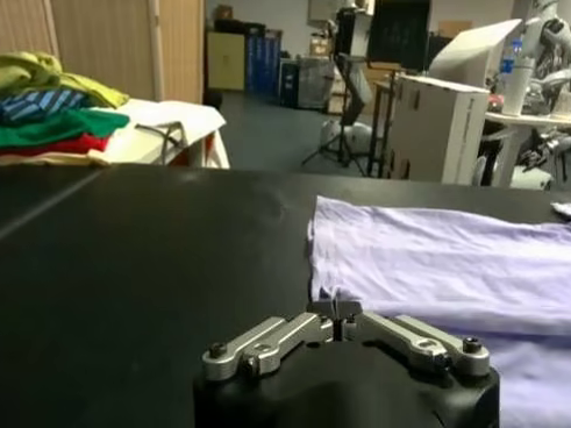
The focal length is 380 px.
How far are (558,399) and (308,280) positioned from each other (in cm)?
18.8

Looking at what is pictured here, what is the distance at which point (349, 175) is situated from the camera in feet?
10.548

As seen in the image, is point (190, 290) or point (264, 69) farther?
point (264, 69)

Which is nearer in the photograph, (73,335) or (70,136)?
(73,335)

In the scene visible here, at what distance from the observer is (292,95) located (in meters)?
6.506

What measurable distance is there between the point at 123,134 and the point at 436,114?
3.437ft

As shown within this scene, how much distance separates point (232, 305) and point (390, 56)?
2051 millimetres

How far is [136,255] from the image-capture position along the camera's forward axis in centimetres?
35.3

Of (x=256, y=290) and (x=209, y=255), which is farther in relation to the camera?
(x=209, y=255)

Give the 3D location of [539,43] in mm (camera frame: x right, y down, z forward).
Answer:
(1706, -1146, 2415)

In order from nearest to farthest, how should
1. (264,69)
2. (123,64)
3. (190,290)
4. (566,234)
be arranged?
(190,290), (566,234), (123,64), (264,69)

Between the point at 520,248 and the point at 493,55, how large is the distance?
2204 millimetres

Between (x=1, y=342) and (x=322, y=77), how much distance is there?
6.054 m

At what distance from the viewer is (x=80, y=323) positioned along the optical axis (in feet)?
0.879

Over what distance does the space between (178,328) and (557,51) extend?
306.0cm

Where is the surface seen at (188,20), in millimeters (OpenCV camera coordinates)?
(-536, -1086, 2193)

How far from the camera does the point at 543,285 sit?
0.322m

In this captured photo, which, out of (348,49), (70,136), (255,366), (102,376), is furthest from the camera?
(348,49)

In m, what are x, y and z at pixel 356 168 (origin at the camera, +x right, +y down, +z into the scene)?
(0.645, -0.412, 3.406)

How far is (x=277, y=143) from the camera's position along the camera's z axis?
13.209 ft

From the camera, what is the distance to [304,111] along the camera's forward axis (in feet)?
19.362

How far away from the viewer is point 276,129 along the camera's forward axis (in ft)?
15.098

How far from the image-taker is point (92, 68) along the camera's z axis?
6.464 feet
